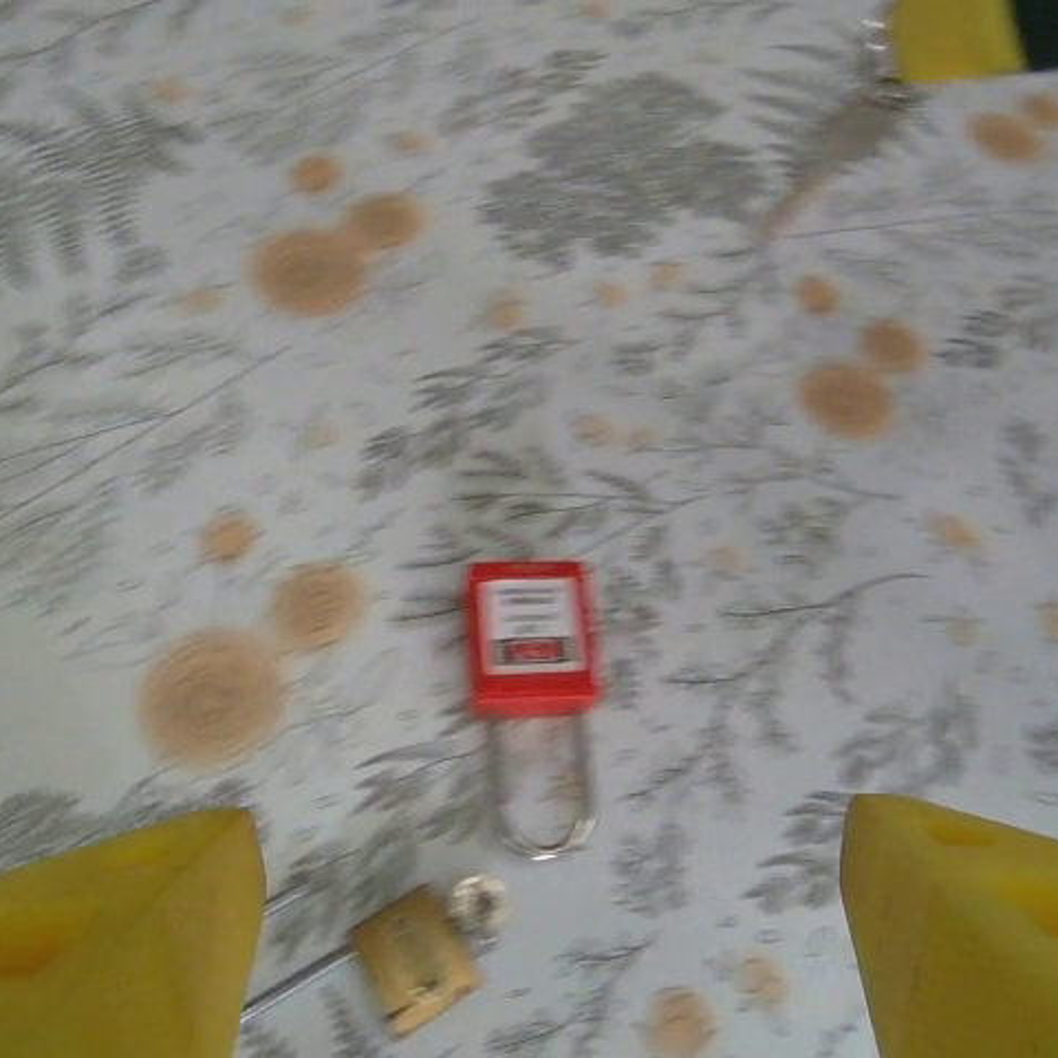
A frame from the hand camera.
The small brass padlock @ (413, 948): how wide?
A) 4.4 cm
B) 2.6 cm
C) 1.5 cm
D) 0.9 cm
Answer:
B) 2.6 cm
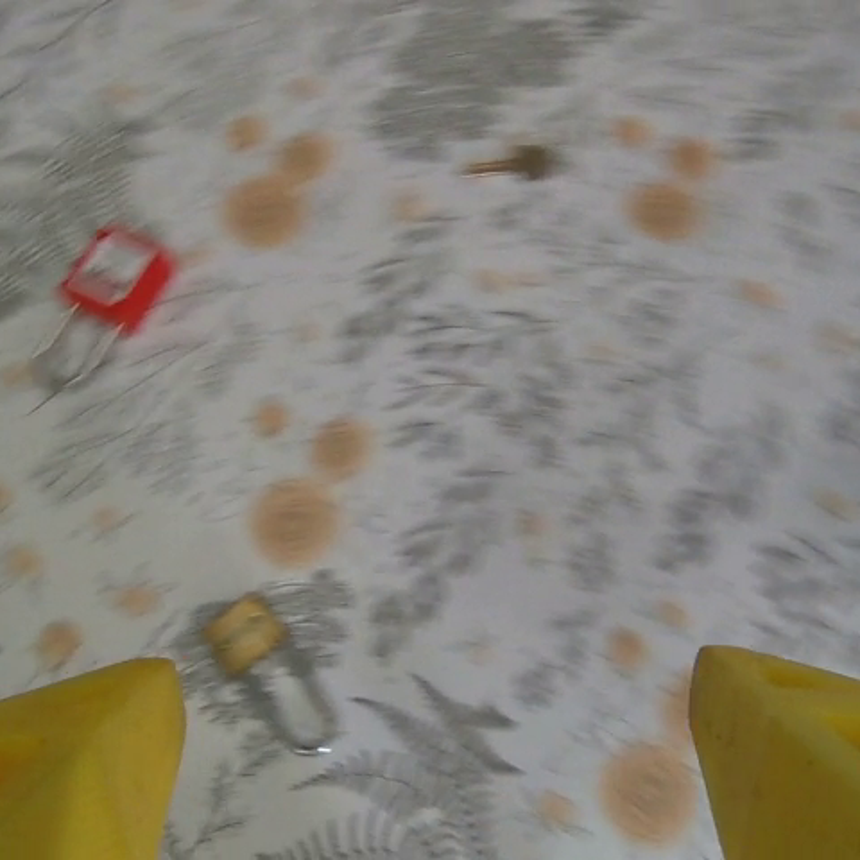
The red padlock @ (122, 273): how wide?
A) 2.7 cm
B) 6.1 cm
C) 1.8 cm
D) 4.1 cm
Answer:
D) 4.1 cm
